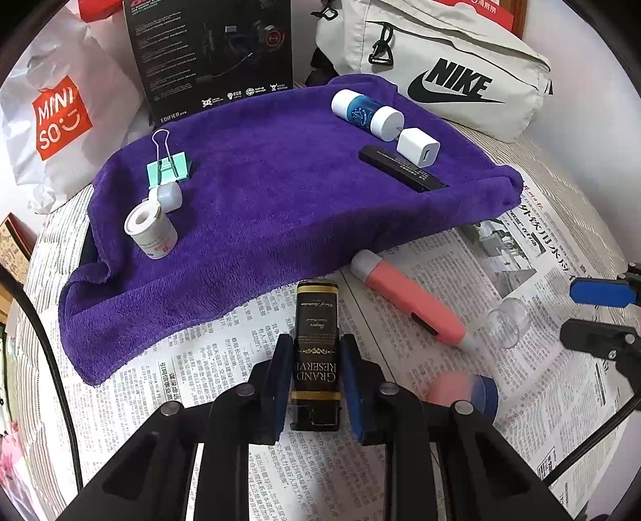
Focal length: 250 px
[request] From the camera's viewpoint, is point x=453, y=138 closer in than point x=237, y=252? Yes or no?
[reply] No.
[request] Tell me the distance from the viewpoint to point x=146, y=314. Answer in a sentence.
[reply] I'd say 10.5 centimetres.
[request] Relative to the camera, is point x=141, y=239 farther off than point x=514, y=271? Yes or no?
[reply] No.
